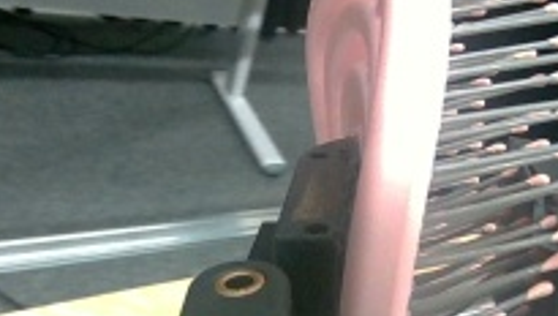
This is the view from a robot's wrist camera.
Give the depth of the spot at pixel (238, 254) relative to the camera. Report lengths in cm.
Approximately 136.9 cm.
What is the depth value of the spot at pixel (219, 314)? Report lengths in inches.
Approximately 2.7 in.
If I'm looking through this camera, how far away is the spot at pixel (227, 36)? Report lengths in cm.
Approximately 225.4 cm.
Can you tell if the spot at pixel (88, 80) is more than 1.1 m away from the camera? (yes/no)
Yes.
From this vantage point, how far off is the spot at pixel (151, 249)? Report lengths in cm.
Approximately 132.8 cm.
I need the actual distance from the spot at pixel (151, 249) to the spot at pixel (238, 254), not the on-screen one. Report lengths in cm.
Approximately 18.7 cm.
